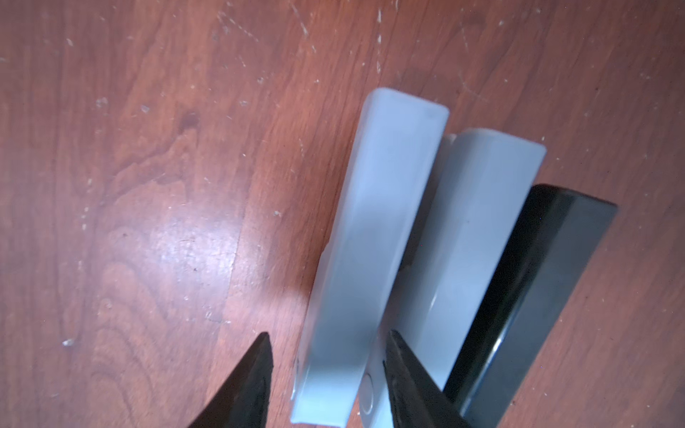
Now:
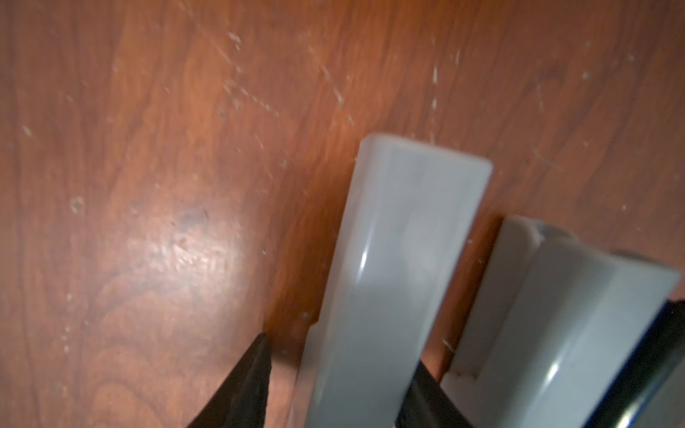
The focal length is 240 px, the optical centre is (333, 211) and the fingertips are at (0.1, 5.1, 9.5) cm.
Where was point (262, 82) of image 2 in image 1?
[246, 14]
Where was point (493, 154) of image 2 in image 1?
[430, 85]
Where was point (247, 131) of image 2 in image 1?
[233, 52]
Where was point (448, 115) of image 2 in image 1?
[391, 49]
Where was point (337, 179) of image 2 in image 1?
[303, 96]
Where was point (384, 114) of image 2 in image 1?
[340, 45]
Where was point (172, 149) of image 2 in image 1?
[176, 62]
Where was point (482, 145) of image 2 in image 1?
[419, 76]
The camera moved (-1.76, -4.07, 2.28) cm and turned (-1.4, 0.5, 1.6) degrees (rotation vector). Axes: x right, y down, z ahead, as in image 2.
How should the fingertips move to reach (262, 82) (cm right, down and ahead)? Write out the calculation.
In image 1: (246, 14)
Lens distortion: small, but non-square pixels can throw off triangulation
Depth by eye ≈ 7.6 cm
Right of the camera ≈ -2.2 cm
Down from the camera ≈ -3.8 cm
From the fingertips = (right, down, depth) − fingertips = (-2.2, -3.8, 7.6) − (0.1, 5.1, 9.5) = (-2.3, -8.9, -1.9) cm
Would closing now pinch that exact spot? no
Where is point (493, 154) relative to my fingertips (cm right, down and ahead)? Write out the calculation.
In image 1: (430, 85)
Lens distortion: small, but non-square pixels can throw off triangulation
Depth by eye ≈ 9.1 cm
Right of the camera ≈ 6.1 cm
Down from the camera ≈ -2.0 cm
From the fingertips = (right, down, depth) − fingertips = (6.1, -2.0, 9.1) − (0.1, 5.1, 9.5) = (6.0, -7.1, -0.4) cm
Would closing now pinch that exact spot? no
